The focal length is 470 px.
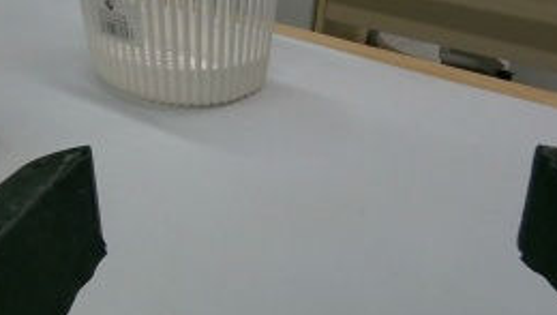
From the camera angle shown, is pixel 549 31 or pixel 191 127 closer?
pixel 191 127

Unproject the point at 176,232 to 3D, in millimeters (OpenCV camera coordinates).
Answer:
(-49, 36, 226)

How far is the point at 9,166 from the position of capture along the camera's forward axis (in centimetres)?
25.8

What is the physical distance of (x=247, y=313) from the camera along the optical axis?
0.628 feet

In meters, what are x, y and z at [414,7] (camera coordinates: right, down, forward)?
(0.414, -0.457, 1.401)

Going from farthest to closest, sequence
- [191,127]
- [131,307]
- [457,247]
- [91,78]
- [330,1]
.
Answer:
[330,1], [91,78], [191,127], [457,247], [131,307]

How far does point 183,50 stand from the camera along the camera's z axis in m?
0.303

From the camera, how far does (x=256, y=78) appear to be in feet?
1.140

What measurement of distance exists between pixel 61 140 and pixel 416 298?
0.727 ft

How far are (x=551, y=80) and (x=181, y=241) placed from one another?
140.5 cm

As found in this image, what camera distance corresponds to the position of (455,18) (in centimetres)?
136.4

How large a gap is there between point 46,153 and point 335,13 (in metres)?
1.386

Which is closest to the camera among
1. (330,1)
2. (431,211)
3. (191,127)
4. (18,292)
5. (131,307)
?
(18,292)

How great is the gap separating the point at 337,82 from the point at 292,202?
0.168 m

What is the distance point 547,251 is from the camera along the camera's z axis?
8.5 centimetres

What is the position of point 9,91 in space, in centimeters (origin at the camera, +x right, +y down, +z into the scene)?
(-19.5, -4.8, 33.1)

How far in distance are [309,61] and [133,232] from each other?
257 millimetres

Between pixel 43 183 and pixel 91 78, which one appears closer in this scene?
pixel 43 183

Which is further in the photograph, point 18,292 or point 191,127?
point 191,127

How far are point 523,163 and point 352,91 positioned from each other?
0.137m

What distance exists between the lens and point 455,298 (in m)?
0.208

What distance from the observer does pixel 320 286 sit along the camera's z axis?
0.207 metres

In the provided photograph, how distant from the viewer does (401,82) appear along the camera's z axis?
0.401 m
